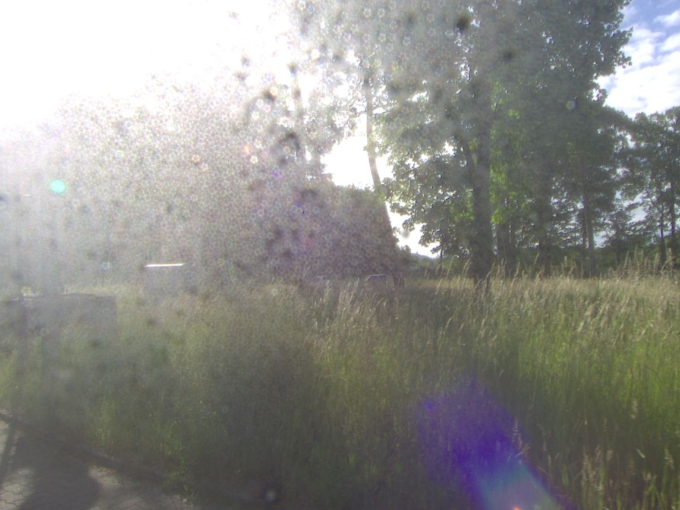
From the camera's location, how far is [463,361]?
182 inches

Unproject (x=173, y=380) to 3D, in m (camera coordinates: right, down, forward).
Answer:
(-1.46, 1.06, 5.16)

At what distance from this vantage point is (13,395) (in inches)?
250

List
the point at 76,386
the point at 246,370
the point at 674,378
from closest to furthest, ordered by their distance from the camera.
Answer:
the point at 674,378 < the point at 246,370 < the point at 76,386

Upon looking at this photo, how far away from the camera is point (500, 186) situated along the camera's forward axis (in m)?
20.0

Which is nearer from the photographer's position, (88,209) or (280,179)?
(280,179)

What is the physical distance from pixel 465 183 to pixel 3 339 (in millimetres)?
13075

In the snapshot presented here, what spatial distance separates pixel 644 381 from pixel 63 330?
22.1 ft

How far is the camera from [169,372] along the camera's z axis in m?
5.11

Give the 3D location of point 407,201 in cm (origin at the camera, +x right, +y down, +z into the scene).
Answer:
(231, -172, 1987)

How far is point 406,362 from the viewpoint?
4181 mm

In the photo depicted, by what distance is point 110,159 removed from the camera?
24255 millimetres

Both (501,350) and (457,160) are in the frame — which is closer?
(501,350)

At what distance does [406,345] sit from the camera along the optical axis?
4.18 m

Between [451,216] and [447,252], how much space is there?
1463 mm

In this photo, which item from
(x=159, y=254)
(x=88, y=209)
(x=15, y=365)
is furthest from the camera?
(x=159, y=254)

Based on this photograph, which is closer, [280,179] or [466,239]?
[466,239]

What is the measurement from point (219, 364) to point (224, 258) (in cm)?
1147

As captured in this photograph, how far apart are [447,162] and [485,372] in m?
17.4

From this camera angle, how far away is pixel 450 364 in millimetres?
4483

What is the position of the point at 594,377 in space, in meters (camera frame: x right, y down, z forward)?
(1.56, 0.72, 3.49)

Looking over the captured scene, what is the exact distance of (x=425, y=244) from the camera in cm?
2040

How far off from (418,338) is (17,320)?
268 inches
